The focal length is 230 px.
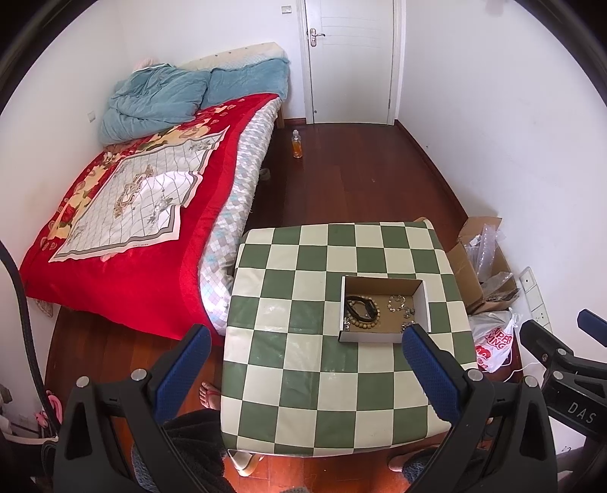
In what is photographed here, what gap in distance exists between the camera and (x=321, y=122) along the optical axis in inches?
82.69

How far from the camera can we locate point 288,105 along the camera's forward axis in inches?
76.52

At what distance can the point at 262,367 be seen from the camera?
1.404 ft

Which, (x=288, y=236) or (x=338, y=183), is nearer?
(x=288, y=236)

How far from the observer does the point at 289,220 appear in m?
1.278

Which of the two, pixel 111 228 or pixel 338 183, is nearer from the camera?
pixel 111 228

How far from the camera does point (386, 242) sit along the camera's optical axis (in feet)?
1.950

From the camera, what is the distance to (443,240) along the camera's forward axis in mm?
1136

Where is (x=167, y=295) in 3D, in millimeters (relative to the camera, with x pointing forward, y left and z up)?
(525, 360, -101)

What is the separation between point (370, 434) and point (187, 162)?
1.116 m

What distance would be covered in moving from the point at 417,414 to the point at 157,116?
6.921 feet

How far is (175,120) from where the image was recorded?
1.302m

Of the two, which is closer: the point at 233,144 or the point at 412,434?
the point at 412,434

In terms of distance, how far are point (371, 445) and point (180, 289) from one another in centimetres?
54.8

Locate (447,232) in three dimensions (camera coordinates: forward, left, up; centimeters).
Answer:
(116.6, -82.8, 14.4)

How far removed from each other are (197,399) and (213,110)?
1.814 metres

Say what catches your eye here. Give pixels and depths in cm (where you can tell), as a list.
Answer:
- checkered table (304, 379): 41.0 cm
- black band (362, 303)
- cardboard box (383, 336): 40.1 cm
- wooden bead bracelet (362, 322)

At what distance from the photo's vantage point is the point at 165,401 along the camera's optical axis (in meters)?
0.061
